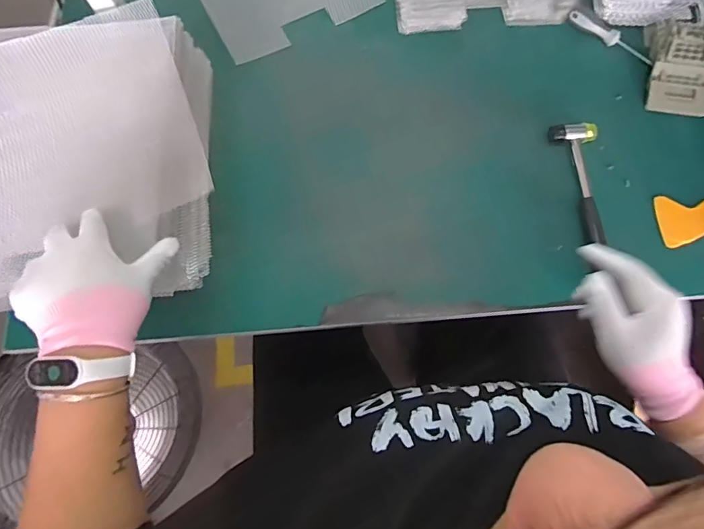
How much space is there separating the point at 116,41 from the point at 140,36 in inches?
1.19

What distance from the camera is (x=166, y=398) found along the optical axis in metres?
1.10

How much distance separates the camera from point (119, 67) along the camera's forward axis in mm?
592

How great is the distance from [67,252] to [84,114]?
234 millimetres

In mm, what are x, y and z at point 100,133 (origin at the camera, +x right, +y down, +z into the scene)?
(-303, -160, 580)

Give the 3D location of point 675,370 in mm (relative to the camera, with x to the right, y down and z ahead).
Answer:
(278, 91, 386)

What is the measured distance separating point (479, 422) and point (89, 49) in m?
0.62

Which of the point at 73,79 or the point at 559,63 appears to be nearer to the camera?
the point at 73,79

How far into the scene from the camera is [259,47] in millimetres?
685

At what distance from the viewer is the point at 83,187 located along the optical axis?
0.56 metres

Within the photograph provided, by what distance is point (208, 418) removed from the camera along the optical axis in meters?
1.20

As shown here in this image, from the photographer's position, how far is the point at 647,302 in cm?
38.8

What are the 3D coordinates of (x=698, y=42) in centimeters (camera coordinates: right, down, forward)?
(49.6, -31.8, 62.0)

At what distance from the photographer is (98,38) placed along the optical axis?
59.2 centimetres

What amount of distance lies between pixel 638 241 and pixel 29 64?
800mm

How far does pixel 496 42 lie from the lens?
0.67m

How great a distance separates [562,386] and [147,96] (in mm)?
564

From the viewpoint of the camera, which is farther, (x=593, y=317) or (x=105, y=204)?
(x=105, y=204)

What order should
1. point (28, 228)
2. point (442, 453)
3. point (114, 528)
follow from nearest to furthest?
1. point (442, 453)
2. point (114, 528)
3. point (28, 228)

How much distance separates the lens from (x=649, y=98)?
63.5cm

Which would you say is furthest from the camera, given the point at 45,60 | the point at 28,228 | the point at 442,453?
the point at 45,60

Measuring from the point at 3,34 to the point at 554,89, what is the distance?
0.74 m

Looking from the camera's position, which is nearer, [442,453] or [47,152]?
[442,453]
